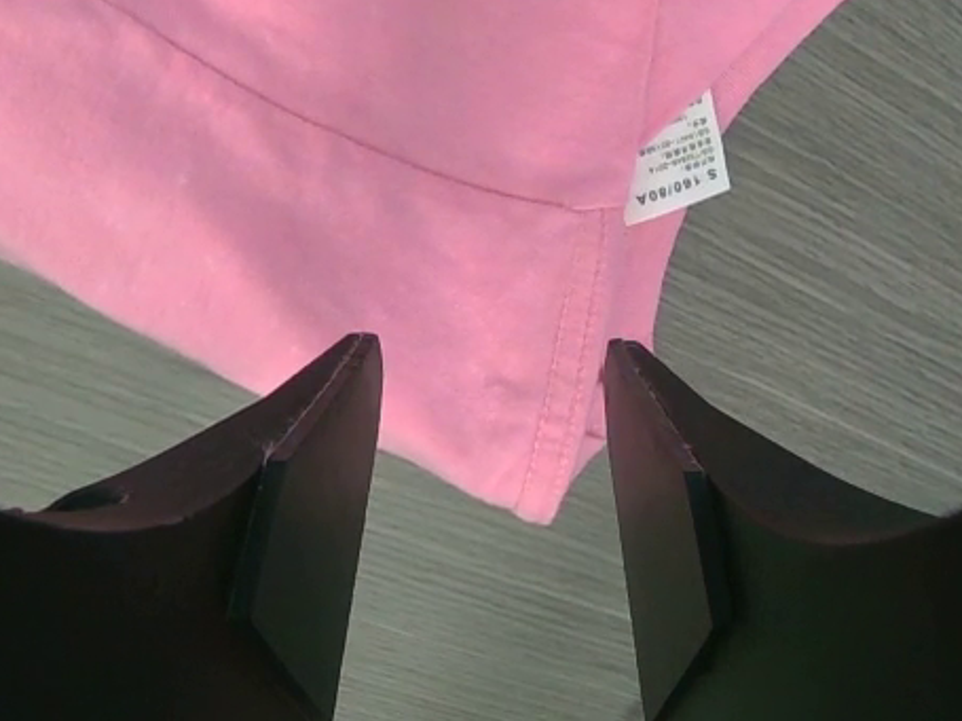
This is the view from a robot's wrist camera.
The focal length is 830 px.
[request] To reach the small white neck tag at 681,165 from the image centre, should the gripper move towards or away from the image's left edge?
[reply] away from
[request] From the camera's view, to sweep the small white neck tag at 681,165 away from the gripper, do you sweep to the right?
[reply] yes
